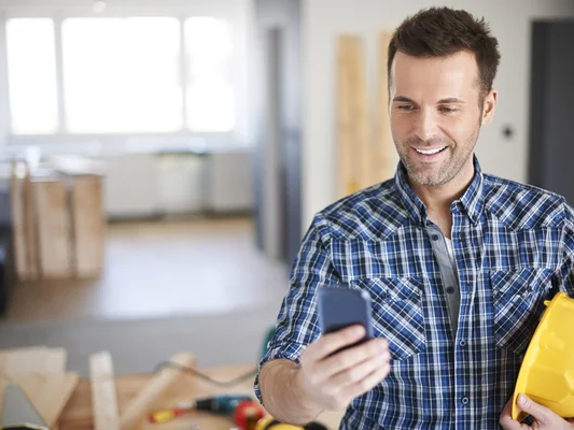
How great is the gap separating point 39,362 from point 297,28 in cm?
370

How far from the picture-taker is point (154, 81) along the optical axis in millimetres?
9421

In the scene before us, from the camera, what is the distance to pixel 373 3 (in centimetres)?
508

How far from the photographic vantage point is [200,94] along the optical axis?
31.2 ft

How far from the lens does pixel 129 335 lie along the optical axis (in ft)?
16.3

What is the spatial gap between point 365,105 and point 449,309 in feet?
12.2

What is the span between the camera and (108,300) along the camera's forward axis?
5745 mm

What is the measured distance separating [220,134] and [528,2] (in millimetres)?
5005

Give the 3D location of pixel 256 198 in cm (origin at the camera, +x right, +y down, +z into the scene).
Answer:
(-28, -15, 733)

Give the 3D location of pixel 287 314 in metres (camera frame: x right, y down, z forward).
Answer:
(0.00, 0.18, 1.46)

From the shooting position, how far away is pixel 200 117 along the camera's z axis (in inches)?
378

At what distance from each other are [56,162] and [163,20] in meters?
2.67

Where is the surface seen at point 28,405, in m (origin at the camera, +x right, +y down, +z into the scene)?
(-0.73, 0.54, 2.28)

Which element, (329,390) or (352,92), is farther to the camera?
(352,92)

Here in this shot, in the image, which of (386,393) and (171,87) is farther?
(171,87)

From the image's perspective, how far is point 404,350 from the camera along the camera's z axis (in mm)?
1476

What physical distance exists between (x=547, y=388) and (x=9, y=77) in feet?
28.2

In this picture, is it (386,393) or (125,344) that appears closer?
(386,393)

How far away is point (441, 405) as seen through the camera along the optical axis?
4.83 ft

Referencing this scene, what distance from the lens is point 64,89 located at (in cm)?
919

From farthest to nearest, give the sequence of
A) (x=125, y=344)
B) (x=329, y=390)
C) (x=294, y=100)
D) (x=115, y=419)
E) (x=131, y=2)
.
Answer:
(x=131, y=2), (x=294, y=100), (x=125, y=344), (x=115, y=419), (x=329, y=390)

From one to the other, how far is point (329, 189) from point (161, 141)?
4.57 m

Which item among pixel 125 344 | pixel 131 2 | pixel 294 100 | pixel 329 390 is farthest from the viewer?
pixel 131 2
